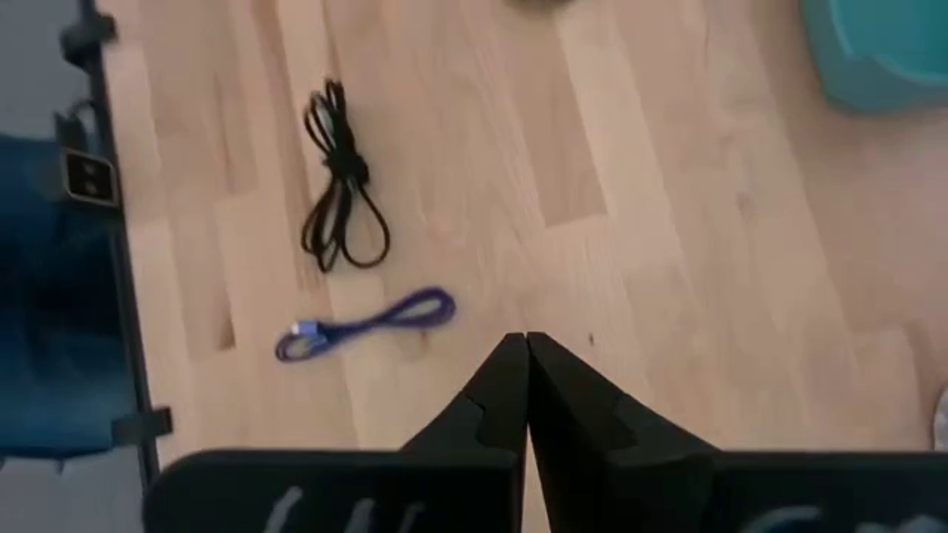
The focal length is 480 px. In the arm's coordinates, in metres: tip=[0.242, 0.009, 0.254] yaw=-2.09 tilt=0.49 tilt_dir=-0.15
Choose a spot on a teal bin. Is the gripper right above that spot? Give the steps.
Teal bin: at (877, 37)
Spot straight below the gripper: (555, 326)
Gap right in the picture ≈ 0.233 m
Gap up in the picture ≈ 0.211 m
Picture right, in the arm's axes = (cos(yaw), sin(yaw)) = (cos(-2.09), sin(-2.09)) = (-0.496, -0.868)
Picture up, in the arm's axes = (-sin(yaw), cos(yaw)) = (0.868, -0.496)
Move = gap right × picture right + gap up × picture up = 0.233 × (-0.496, -0.868) + 0.211 × (0.868, -0.496) = (0.068, -0.307) m
Goal = tip + move = (0.242, 0.009) + (0.068, -0.307) = (0.310, -0.298) m
Distance to move = √(0.068² + (-0.307)²) = 0.314 m
Lined up (within 0.02 m)? 0.314 ≥ 0.02, so no
